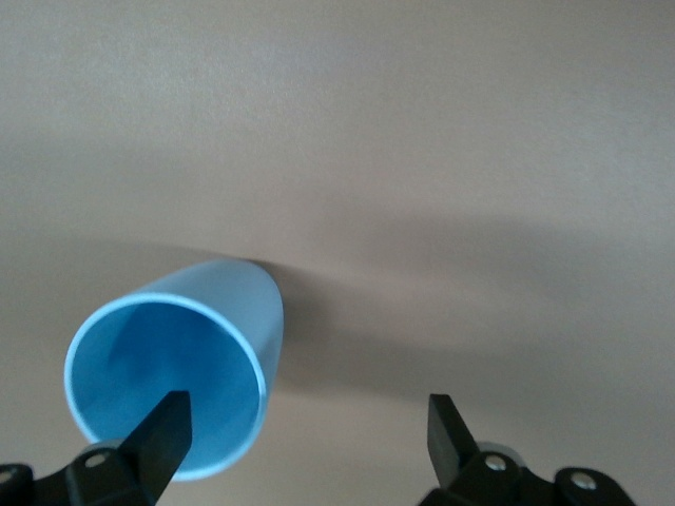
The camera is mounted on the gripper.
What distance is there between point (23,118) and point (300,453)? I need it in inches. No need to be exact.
11 inches
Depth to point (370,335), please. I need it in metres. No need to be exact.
0.26 metres
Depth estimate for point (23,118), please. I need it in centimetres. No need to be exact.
23 centimetres
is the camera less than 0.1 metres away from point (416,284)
no
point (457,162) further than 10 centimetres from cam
yes
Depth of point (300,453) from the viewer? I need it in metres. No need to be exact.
0.28 metres
